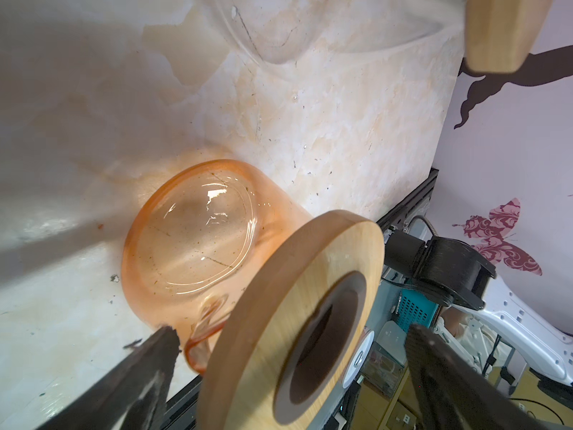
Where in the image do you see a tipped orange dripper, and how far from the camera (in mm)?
(195, 242), 155 mm

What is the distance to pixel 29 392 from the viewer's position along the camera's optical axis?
120 millimetres

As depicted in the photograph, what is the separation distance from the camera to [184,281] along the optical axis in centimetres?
15.7

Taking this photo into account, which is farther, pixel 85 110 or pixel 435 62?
pixel 435 62

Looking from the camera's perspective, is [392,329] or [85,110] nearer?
[85,110]

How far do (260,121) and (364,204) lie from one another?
0.224m

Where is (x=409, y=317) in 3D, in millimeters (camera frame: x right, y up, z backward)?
(387, -299, -763)

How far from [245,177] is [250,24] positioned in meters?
0.083

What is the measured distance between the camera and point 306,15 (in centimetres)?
15.6

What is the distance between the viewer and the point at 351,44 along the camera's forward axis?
0.200 meters

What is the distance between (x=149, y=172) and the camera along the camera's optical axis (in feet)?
0.402

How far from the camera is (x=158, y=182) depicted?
0.127 meters

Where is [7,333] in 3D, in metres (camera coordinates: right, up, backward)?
(-0.118, -0.046, -0.106)

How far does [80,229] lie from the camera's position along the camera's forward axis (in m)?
0.110

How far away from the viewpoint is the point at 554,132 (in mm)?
449

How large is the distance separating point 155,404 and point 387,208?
0.408 m

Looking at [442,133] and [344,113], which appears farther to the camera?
[442,133]

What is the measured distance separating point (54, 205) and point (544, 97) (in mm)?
714
